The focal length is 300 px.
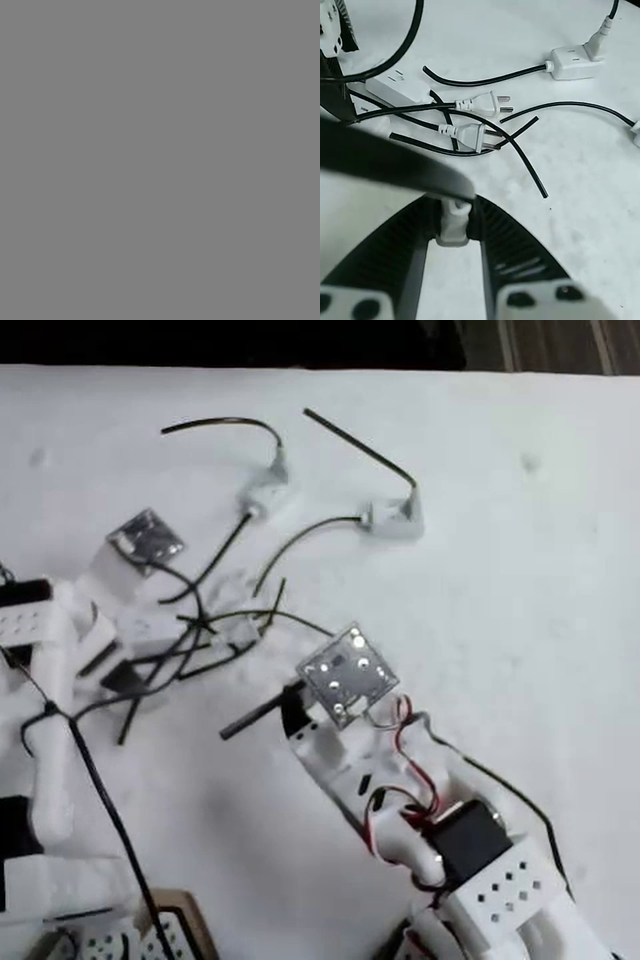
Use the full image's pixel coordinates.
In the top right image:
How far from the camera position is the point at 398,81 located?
268 mm

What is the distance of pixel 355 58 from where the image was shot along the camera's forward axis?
0.29 metres

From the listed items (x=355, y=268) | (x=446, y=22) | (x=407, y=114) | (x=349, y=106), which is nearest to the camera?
(x=355, y=268)

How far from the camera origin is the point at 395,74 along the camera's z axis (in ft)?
0.88

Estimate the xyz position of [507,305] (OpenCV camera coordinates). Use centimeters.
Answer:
(0.6, 3.5, 7.5)

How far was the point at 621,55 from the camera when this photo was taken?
1.120 feet

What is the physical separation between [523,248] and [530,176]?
15.9 centimetres

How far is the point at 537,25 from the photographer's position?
0.35 m

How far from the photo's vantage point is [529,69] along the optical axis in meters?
0.31

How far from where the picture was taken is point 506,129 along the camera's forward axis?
273 mm

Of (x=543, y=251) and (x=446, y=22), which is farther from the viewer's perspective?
(x=446, y=22)

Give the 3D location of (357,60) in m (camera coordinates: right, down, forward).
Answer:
(-0.121, -0.098, 0.293)

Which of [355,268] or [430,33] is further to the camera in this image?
[430,33]

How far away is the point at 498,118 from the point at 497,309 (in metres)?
0.22

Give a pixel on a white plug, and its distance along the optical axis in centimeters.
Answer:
[452,223], 11.9 centimeters

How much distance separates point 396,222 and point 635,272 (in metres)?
0.19

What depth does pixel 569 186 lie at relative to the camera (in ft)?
0.83

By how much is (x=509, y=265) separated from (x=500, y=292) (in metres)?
0.01
